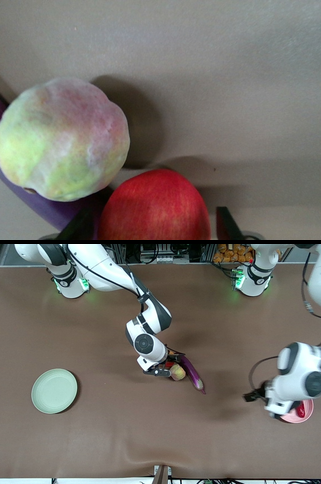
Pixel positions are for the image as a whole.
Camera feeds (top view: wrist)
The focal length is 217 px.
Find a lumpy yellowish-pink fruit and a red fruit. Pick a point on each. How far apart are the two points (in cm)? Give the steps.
Lumpy yellowish-pink fruit: pixel (61, 146), depth ~ 10.7 cm
Red fruit: pixel (154, 217), depth ~ 12.7 cm
Gap across the image ~ 6.2 cm
Depth gap = 12.7 - 10.7 = 2.0 cm
Distance = sqrt(gap across the image**2 + depth gap**2) = sqrt(6.2**2 + 2.0**2) = 6.5 cm
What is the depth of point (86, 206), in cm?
17.2
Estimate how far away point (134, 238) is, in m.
0.122
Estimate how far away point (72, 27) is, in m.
0.149
